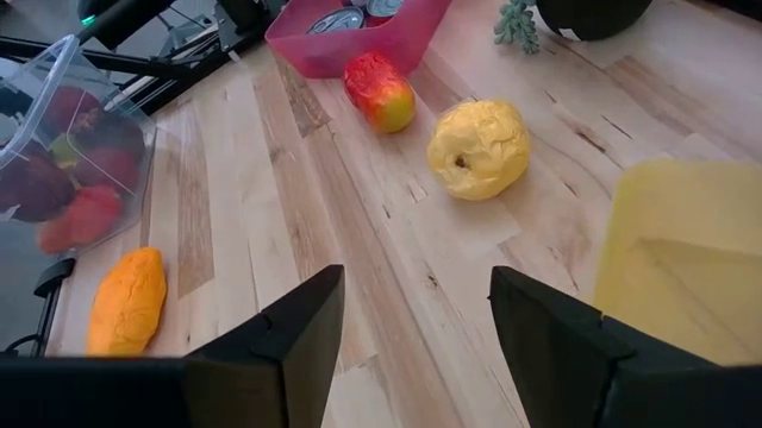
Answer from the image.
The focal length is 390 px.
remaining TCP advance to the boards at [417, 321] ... 13.2 cm.
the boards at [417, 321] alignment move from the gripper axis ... 1.4 cm to the right / 10.9 cm down.
